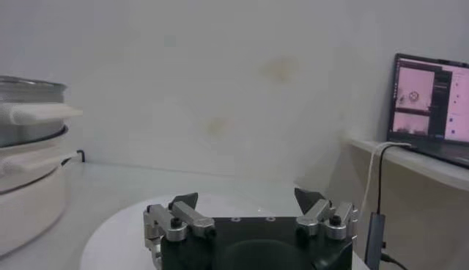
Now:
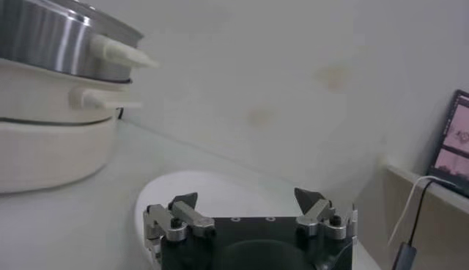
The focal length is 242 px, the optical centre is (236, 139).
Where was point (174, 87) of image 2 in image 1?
[127, 117]
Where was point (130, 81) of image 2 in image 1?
[65, 130]
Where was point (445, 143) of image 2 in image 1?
[397, 106]
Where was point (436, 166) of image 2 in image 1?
[394, 130]
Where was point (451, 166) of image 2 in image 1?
[407, 126]
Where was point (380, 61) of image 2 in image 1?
[318, 44]
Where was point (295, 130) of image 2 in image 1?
[255, 128]
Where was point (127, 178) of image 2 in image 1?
[86, 222]
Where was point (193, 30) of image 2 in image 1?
[131, 59]
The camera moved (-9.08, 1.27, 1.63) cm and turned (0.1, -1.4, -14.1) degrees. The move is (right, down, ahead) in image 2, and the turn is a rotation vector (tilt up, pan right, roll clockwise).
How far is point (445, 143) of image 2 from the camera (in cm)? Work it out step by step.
Match in image 1: (397, 106)
Lens distortion: small
Without the rotation = (397, 106) rotated by (-0.1, 1.4, 14.1) degrees = (409, 147)
Disparity in x = 409 - 445 = -36 px
Pixels from centre = 409 - 236 = 173 px
Depth = (focal length * move right - pixels from centre * move ahead) / disparity = (242 * (-9.08) - 173 * 1.63) / (-36) = (-2197.36 - 281.99) / (-36) = -2479.35 / (-36) = 68.9 cm
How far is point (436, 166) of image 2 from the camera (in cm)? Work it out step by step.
Match in image 1: (394, 130)
Lens distortion: small
Without the rotation = (394, 130) rotated by (-0.1, 1.4, 14.1) degrees = (400, 170)
Disparity in x = 400 - 436 = -36 px
Pixels from centre = 400 - 236 = 164 px
Depth = (focal length * move right - pixels from centre * move ahead) / disparity = (242 * (-9.08) - 164 * 1.63) / (-36) = (-2197.36 - 267.32) / (-36) = -2464.68 / (-36) = 68.5 cm
